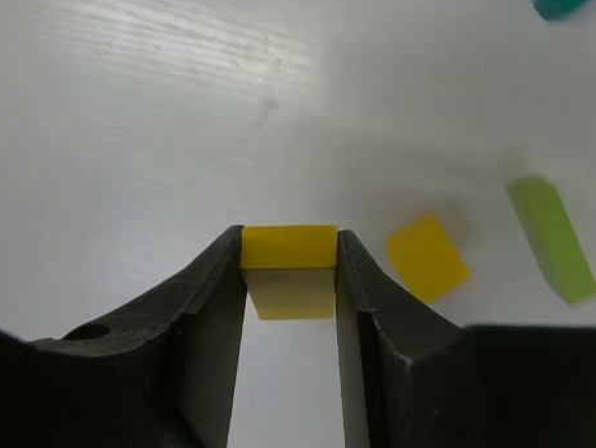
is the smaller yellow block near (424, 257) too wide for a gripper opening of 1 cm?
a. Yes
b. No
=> a.
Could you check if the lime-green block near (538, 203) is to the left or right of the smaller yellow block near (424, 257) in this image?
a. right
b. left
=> a.
